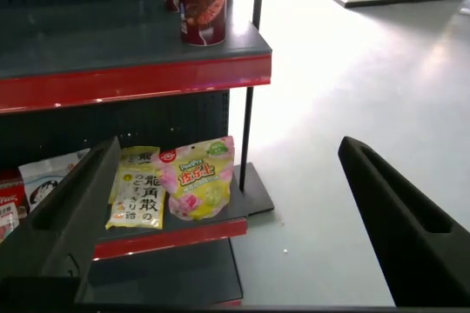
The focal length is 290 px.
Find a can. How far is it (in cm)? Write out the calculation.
Pixel: (202, 12)
Endpoints: (181, 23), (225, 23)
Span in pixels = 225 − 181 = 44 px
True span ≈ 6.1 cm
Distance from the camera = focal length × true span / span in pixels = 290 × 6.1 / 44 = 40.2 cm
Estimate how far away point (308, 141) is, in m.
1.642
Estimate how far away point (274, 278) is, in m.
1.098
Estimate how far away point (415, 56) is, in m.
2.317
